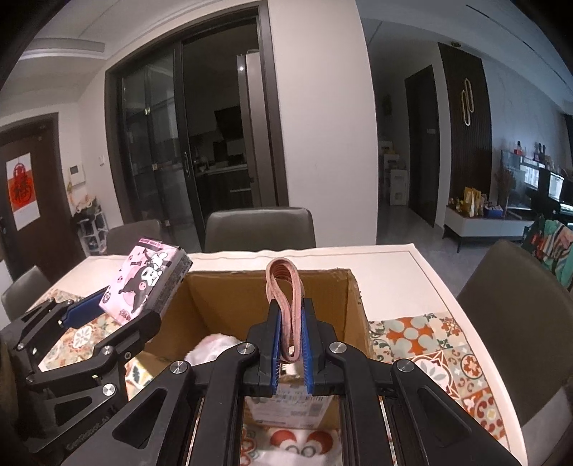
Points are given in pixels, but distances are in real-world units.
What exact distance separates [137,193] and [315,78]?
1728 mm

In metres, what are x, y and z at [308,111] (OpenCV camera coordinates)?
(0.110, -0.813, 1.145)

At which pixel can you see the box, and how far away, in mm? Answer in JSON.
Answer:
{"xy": [344, 308], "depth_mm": 281}

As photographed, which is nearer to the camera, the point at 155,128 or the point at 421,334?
the point at 421,334

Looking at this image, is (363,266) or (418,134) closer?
(363,266)

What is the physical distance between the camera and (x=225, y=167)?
3.304 meters

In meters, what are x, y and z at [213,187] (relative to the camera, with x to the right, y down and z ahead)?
(-1.239, -0.967, 3.344)

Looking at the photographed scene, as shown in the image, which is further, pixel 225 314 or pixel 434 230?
pixel 434 230

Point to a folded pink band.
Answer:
(285, 298)

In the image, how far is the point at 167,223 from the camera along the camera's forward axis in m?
1.727

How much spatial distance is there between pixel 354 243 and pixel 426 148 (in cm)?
205.5

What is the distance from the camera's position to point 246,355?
7.2cm

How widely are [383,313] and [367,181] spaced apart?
1.114m

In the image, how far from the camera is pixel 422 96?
2022 mm

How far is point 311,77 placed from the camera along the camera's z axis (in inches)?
40.98

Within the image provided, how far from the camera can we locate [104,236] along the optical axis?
62.02 inches

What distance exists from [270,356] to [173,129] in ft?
5.971

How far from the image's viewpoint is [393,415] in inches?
1.97

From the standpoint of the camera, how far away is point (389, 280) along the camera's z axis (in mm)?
465
